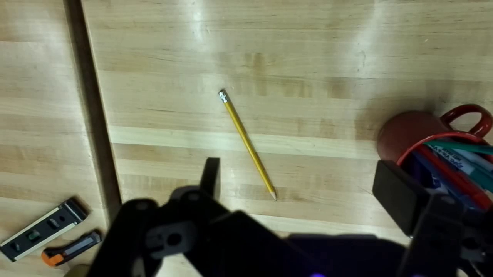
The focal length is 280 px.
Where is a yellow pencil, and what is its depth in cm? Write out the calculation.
Position in the image: (250, 146)
Edge pixels: (220, 90), (276, 199)
Apparent size = √((276 - 220)² + (199 - 90)²) = 123 px
Actual size ≈ 17.5 cm
Distance = focal length · actual size / apparent size = 280 · 17.5 / 123 = 39.8 cm
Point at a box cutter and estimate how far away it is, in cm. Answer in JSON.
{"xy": [71, 247], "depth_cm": 50.8}
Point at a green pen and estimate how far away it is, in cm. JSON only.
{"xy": [456, 147], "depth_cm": 27.5}
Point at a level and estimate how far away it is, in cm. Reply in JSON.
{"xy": [42, 231], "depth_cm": 49.3}
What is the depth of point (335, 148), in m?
0.368
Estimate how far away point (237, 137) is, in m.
0.383
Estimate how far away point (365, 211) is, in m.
0.399
